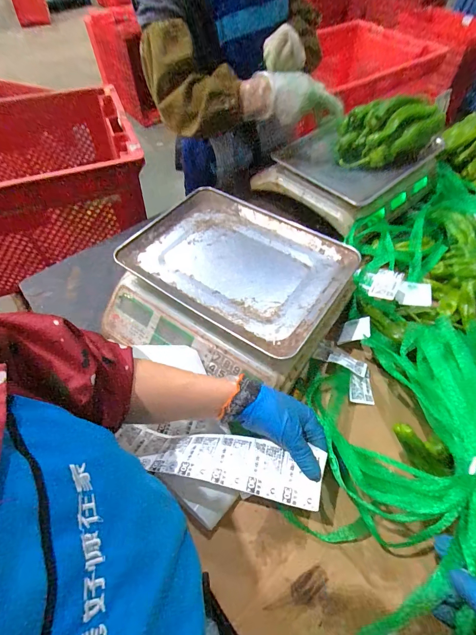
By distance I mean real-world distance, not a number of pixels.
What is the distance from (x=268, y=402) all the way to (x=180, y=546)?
15.9cm

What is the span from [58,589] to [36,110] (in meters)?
1.201

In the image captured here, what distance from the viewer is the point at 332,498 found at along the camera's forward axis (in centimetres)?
41.4

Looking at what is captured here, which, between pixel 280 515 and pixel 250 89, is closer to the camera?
pixel 280 515

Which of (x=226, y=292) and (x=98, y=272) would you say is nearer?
(x=226, y=292)

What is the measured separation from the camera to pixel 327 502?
0.412 meters

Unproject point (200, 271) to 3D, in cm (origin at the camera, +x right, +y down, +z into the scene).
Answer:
(-5.8, -7.3, 49.5)

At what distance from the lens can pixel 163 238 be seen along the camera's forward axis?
533 millimetres

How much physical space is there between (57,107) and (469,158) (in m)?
1.126

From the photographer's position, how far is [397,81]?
983 millimetres

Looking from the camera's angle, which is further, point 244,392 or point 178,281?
point 178,281

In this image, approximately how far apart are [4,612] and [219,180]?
36.17 inches

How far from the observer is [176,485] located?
1.310 ft

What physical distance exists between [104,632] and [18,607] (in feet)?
0.192

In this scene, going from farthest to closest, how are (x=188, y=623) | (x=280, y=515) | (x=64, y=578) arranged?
(x=280, y=515) > (x=188, y=623) > (x=64, y=578)

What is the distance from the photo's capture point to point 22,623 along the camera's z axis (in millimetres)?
136

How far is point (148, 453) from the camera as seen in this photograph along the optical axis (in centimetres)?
41.1

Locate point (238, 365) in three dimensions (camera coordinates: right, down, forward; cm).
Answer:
(0.1, 6.7, 44.3)

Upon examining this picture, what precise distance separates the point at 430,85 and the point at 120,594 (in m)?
1.616

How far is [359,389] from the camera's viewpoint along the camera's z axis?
49.5 cm

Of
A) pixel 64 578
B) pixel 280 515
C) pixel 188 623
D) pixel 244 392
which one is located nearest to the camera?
pixel 64 578

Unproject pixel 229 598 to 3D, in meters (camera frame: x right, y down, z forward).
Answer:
(-0.010, 0.318, 0.357)

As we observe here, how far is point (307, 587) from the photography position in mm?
362
